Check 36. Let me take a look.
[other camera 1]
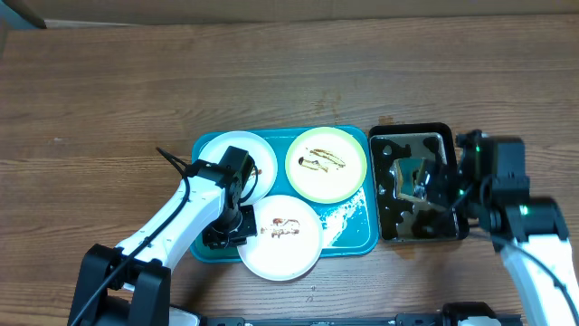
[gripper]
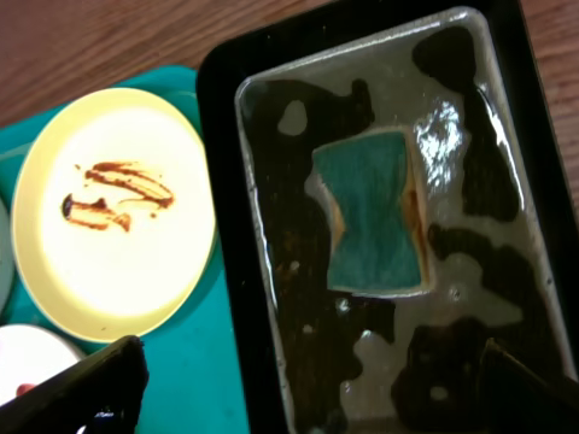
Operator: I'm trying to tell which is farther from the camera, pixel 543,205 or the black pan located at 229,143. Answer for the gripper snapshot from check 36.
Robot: The black pan located at 229,143.
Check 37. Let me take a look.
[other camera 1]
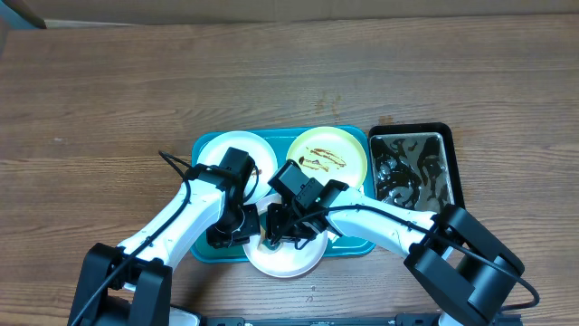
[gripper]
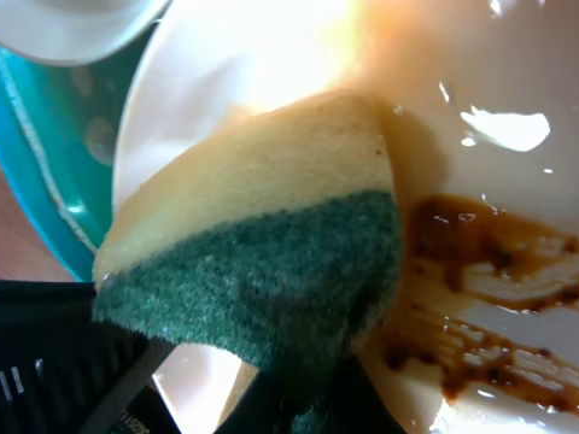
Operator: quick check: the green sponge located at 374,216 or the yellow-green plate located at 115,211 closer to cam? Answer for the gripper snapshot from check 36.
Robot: The green sponge.
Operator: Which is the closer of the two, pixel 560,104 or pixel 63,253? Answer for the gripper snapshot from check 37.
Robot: Pixel 560,104.
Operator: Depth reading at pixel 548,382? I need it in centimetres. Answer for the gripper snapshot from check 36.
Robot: About 6.8 cm.
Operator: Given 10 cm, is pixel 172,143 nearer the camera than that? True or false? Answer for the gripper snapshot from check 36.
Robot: False.
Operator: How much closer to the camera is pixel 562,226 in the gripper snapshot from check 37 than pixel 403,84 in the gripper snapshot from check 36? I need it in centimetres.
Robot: 17.6 cm.
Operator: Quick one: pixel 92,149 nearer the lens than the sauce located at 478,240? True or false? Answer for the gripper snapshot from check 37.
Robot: False.
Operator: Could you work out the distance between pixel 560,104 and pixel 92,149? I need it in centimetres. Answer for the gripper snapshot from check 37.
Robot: About 15.0 cm.
